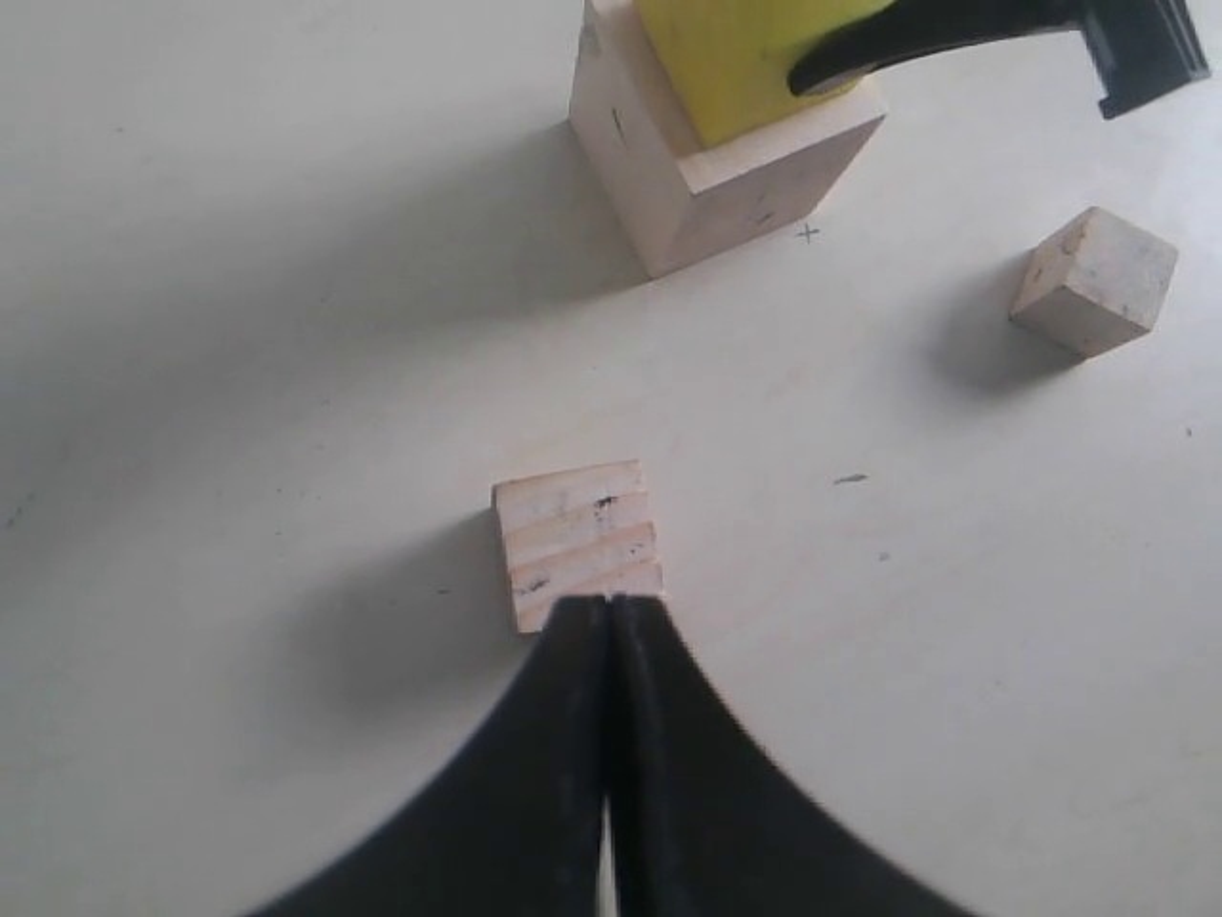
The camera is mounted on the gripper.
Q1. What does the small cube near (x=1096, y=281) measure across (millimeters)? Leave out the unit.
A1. 53

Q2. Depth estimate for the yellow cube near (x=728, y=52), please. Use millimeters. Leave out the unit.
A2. 268

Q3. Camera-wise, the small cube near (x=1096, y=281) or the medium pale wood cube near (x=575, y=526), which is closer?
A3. medium pale wood cube

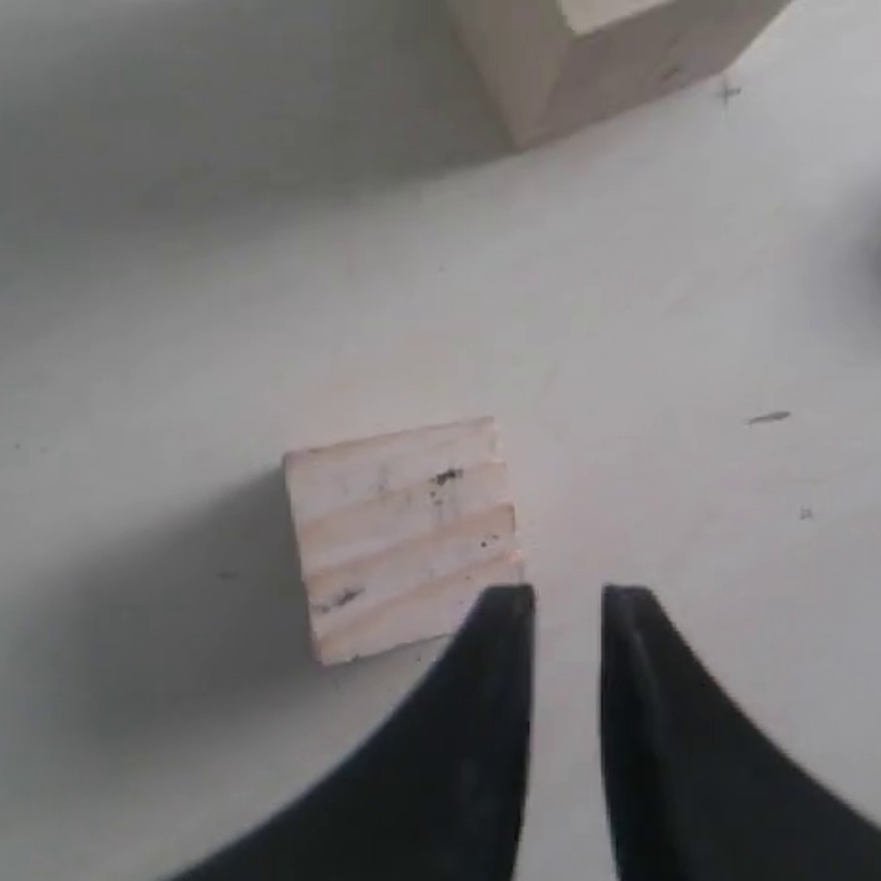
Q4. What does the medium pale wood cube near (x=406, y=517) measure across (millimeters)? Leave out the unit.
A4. 49

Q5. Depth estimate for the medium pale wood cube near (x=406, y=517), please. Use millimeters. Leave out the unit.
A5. 211

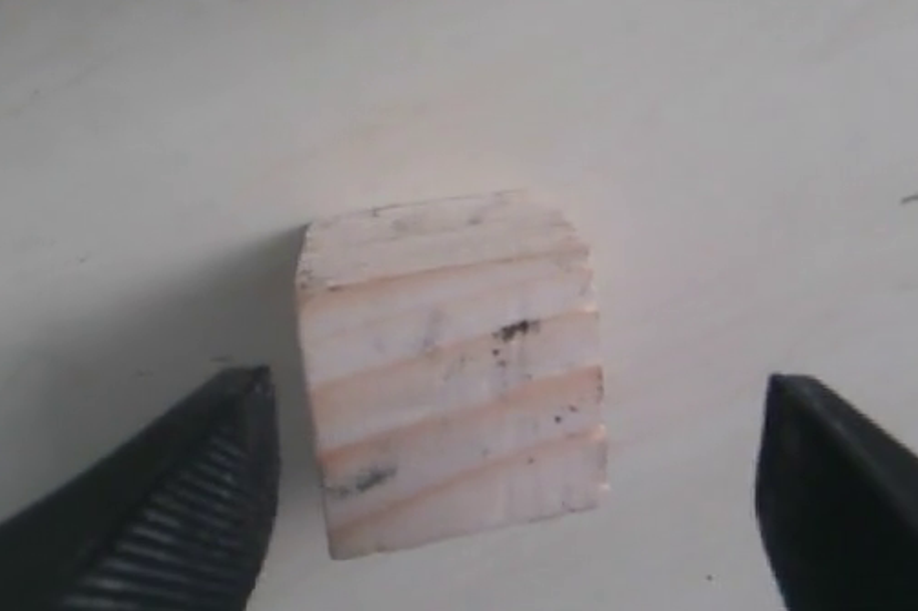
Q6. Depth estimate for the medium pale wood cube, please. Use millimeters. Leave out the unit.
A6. 146

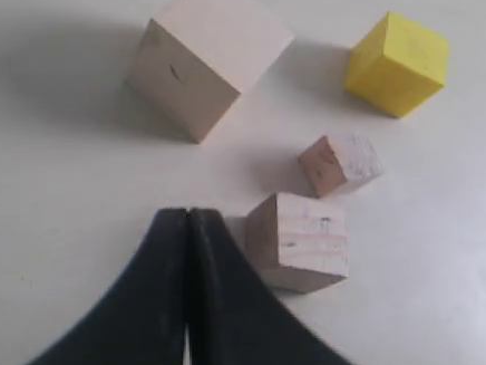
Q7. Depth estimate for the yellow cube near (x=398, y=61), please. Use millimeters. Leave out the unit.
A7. 454

